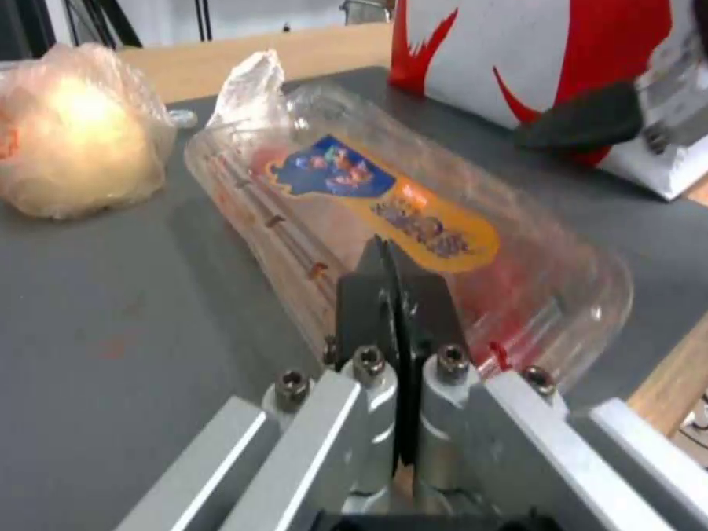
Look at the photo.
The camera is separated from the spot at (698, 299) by 192 mm.
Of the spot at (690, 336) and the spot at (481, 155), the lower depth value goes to the spot at (690, 336).
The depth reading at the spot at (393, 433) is 92 mm.
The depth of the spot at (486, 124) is 348 mm.
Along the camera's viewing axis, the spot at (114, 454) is 128 mm out.
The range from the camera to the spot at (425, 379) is 89 mm.
